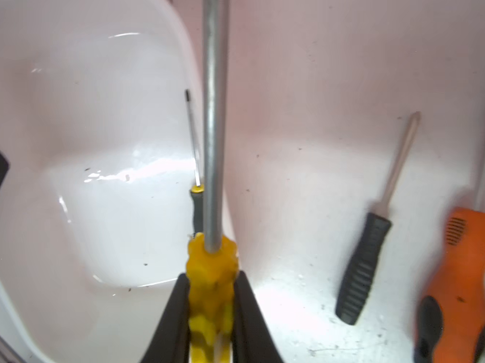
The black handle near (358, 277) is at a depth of 16.7 centimetres.
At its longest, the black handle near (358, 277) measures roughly 7.3 centimetres.
